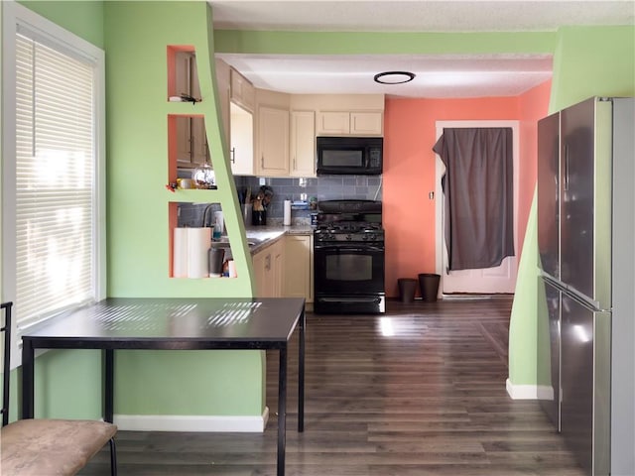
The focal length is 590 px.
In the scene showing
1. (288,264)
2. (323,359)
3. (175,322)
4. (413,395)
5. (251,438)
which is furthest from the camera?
(288,264)

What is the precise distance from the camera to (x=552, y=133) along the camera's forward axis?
2.91m

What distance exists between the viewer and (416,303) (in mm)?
6500

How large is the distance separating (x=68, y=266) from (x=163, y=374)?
0.75m

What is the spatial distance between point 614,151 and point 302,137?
4.33 metres

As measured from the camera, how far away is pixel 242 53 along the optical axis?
3408 millimetres

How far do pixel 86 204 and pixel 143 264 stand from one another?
16.0 inches

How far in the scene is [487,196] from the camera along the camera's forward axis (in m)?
6.64

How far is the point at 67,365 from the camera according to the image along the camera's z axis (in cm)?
267

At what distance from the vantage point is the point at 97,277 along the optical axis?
293 centimetres

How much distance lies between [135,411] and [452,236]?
447 centimetres

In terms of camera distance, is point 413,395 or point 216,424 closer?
point 216,424

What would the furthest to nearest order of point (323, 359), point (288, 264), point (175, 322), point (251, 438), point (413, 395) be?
point (288, 264) > point (323, 359) > point (413, 395) > point (251, 438) > point (175, 322)

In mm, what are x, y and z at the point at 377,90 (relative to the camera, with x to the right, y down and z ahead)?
(620, -1521, 6109)

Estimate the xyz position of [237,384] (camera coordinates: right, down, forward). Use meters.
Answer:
(-0.41, 0.75, 3.02)

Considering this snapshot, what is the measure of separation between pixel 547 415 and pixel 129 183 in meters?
2.50

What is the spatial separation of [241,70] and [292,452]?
3364 mm

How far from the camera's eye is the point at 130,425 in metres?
3.04

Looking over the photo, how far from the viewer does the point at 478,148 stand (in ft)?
21.7

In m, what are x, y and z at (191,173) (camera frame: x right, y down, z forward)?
(-0.97, -0.50, 4.55)

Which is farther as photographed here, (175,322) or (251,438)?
(251,438)

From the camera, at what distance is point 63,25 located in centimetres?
254

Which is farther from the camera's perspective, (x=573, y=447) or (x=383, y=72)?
(x=383, y=72)
